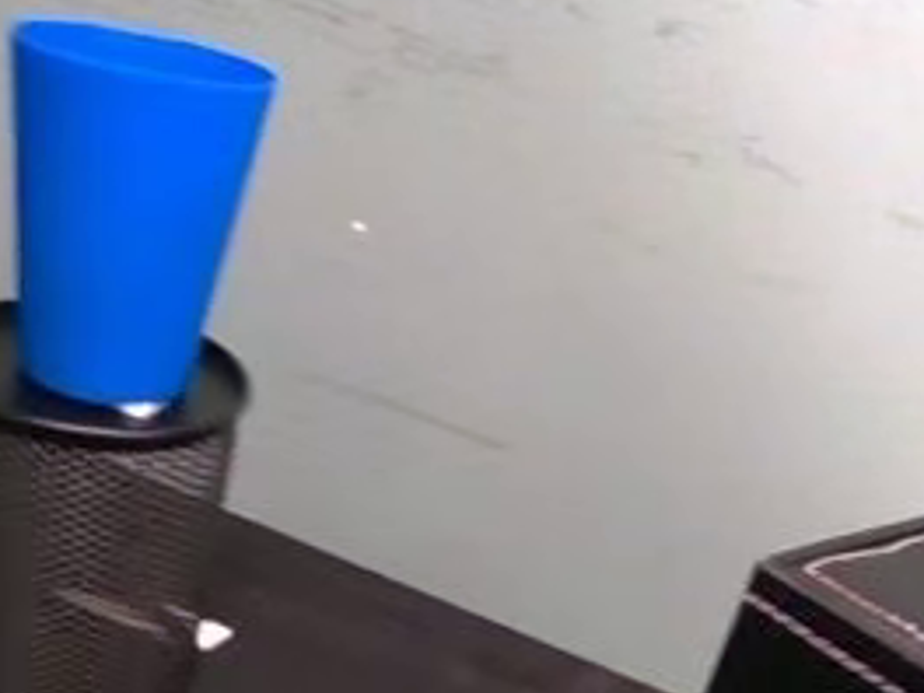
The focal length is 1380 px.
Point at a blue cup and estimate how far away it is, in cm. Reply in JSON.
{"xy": [138, 124], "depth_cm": 30.1}
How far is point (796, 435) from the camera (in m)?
0.68
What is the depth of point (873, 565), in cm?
35.6
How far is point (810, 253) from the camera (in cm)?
64.9
